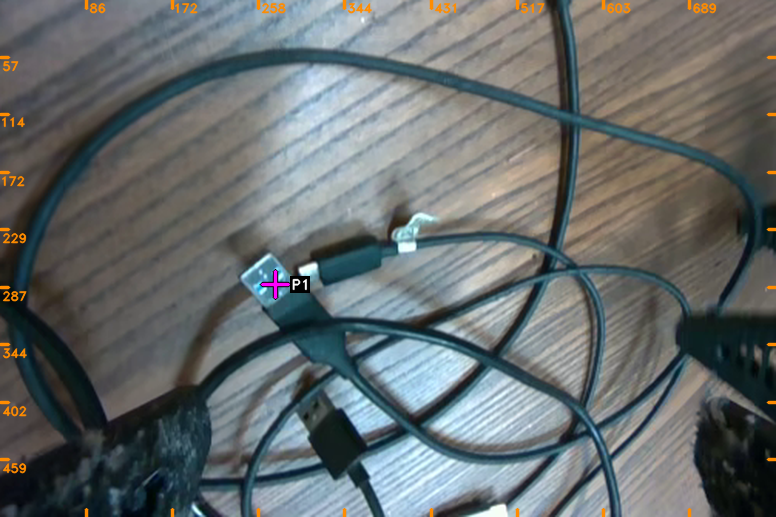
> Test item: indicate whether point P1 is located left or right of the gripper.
left
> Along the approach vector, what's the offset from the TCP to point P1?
0.059 m
